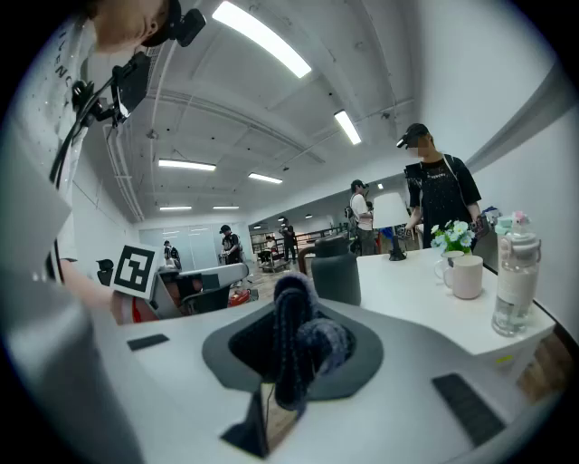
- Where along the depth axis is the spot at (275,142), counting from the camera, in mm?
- I'd estimate 3490 mm.
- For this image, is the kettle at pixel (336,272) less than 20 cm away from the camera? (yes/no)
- No.
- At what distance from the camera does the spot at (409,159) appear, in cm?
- The camera is 304.1 cm from the spot at (409,159).
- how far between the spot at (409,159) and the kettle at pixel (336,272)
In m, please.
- 4.781 m
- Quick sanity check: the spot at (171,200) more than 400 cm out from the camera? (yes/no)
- Yes.
